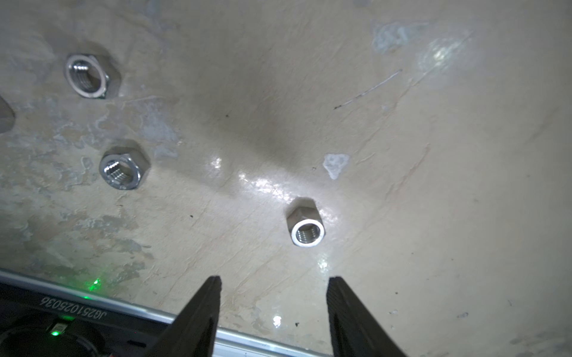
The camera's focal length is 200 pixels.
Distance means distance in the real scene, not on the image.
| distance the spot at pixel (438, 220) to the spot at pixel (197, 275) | 18.9 cm |
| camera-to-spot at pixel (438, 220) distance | 15.2 cm |
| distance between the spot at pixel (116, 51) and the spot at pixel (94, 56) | 1.0 cm |
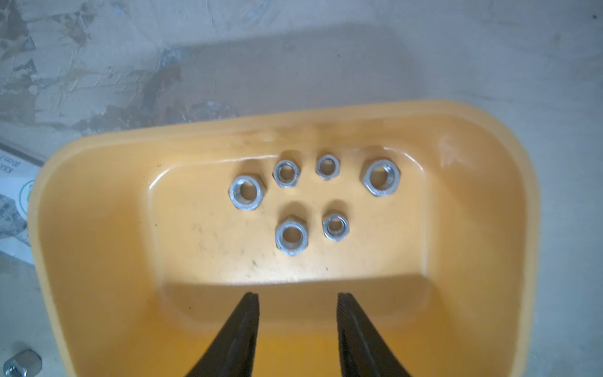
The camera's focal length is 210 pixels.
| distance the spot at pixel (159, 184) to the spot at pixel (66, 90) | 9.9 cm |
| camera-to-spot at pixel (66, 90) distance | 16.5 cm |
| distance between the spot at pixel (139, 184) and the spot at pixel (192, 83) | 8.2 cm |
